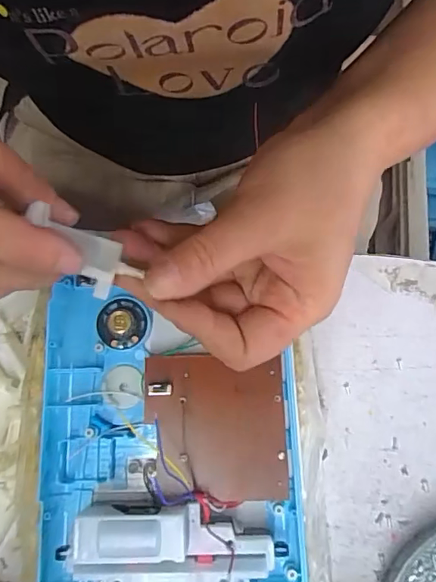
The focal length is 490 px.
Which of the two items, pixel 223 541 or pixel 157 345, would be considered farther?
pixel 157 345

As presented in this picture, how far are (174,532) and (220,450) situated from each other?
0.048 m

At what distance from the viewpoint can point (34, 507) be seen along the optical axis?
0.837 feet

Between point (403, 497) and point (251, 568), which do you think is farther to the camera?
point (403, 497)

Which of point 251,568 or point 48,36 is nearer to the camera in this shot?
point 48,36

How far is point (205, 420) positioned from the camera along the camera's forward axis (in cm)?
26.5

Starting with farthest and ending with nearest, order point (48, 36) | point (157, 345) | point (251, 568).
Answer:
1. point (157, 345)
2. point (251, 568)
3. point (48, 36)

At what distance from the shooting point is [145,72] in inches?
9.52

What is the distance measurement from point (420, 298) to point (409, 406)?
68mm

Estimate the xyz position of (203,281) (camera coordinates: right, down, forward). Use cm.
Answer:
(-0.7, -0.5, 19.9)

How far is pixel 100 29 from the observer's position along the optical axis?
0.197 meters

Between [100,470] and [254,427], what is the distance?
8.6 cm

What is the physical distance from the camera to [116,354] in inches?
10.95

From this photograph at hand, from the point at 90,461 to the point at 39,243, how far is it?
0.144 metres

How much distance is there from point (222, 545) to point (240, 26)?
239mm

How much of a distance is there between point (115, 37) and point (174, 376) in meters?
0.170

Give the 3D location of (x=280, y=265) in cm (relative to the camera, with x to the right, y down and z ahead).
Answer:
(2.6, -1.2, 21.2)

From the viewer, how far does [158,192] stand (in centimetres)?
40.7

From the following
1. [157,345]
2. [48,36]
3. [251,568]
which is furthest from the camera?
[157,345]

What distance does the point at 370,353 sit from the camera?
1.025ft

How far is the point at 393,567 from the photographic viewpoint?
28.5 cm

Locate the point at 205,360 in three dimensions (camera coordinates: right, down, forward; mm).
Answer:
(-8, 36, 269)

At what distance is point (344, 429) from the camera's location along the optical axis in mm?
304
